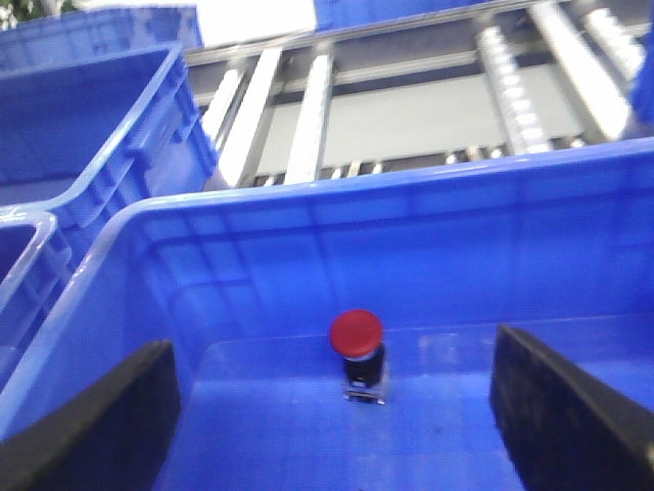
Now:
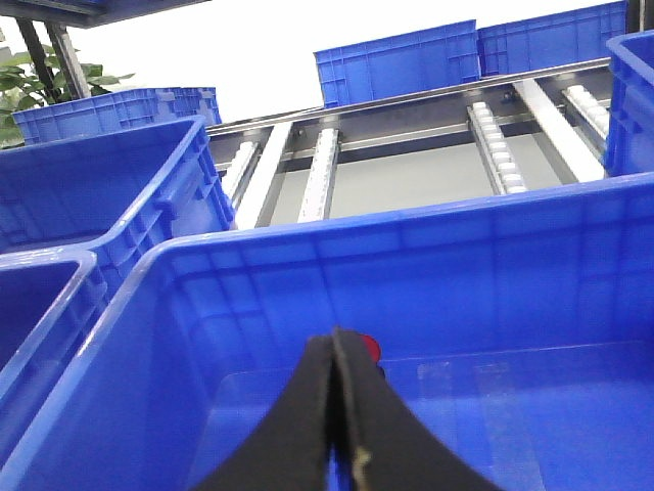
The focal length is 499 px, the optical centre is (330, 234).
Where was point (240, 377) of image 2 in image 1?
[228, 346]
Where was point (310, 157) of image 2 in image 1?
[301, 90]
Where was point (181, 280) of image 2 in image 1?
[156, 247]
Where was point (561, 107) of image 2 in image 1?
[580, 35]
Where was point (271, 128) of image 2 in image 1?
[257, 56]
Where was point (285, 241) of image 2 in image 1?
[275, 206]
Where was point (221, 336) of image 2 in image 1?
[205, 304]
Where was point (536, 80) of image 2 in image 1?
[553, 5]
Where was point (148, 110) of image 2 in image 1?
[123, 33]
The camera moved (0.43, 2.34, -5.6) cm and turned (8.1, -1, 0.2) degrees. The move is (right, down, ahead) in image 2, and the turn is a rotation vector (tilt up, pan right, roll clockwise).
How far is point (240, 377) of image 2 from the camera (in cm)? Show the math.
Match in image 1: (228, 346)
Lens distortion: small
With the camera's turn undone = (228, 346) rotated by (-8.1, 1, -0.2) degrees = (233, 423)
Disparity in y = 423 - 377 = 46 px
Pixels from centre = 423 - 234 = 189 px
Depth = (focal length × move down - pixels from centre × move ahead) / disparity = (499 × 2.34 - 189 × (-5.6)) / 46 = (1167.66 - (-1058.4)) / 46 = 2226.06 / 46 = 48.4 cm
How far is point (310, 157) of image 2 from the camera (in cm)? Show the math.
Match in image 1: (301, 90)
Lens distortion: small
With the camera's turn undone = (301, 90) rotated by (-8.1, 1, -0.2) degrees = (310, 164)
Disparity in y = 164 - 157 = 7 px, too small to triangulate
Depth ≈ 99.9 cm
